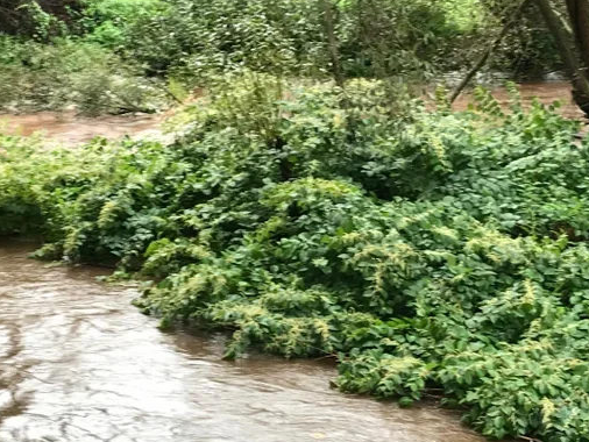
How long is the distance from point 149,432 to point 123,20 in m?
17.1

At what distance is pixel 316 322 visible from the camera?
23.1ft

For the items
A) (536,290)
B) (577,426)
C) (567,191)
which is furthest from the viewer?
(567,191)

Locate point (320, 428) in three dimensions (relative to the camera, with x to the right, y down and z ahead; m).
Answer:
(0.15, 1.24, 5.96)

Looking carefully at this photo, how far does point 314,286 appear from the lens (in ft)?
24.7

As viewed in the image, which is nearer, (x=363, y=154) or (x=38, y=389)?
(x=38, y=389)

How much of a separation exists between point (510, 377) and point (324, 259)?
1.93 m

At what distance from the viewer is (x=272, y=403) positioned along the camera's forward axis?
20.8 feet

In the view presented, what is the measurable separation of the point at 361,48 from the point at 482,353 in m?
2.13

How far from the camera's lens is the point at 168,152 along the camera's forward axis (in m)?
10.2

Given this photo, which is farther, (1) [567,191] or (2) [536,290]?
(1) [567,191]

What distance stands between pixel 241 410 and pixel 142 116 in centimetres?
1096

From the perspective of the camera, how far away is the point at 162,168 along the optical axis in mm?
9751

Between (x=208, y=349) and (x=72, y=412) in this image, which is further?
(x=208, y=349)

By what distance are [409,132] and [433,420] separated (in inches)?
136

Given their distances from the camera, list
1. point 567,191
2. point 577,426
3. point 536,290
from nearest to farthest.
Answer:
point 577,426
point 536,290
point 567,191

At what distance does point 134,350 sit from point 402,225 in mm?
2267

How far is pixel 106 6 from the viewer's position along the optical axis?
75.9 feet

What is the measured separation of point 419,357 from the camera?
21.8ft

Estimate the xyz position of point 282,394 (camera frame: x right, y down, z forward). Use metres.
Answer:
(-0.08, 1.13, 6.45)

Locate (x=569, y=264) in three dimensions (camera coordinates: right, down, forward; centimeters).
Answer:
(196, 31, 705)

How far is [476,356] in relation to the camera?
248 inches

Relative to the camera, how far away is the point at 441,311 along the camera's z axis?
6.89 meters
